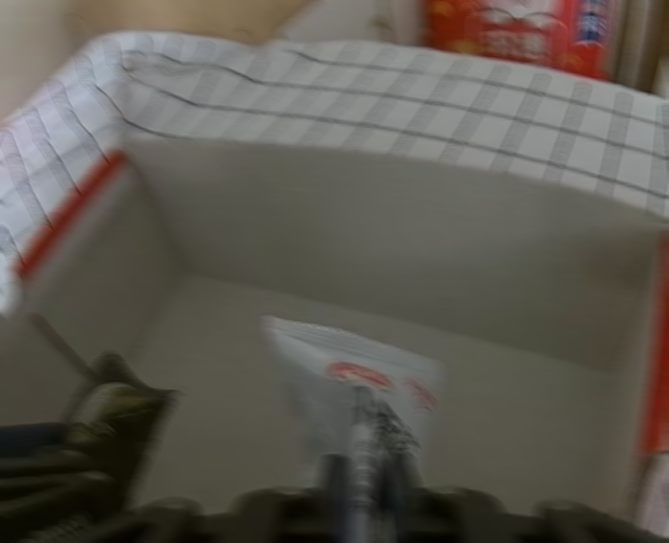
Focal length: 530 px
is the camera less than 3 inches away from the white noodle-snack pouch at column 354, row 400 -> No
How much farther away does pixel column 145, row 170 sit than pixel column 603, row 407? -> About 1.9 inches
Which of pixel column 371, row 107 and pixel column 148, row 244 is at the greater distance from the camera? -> Pixel column 371, row 107
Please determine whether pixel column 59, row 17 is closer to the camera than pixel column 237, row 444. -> No
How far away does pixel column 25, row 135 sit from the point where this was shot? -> About 19.7 inches
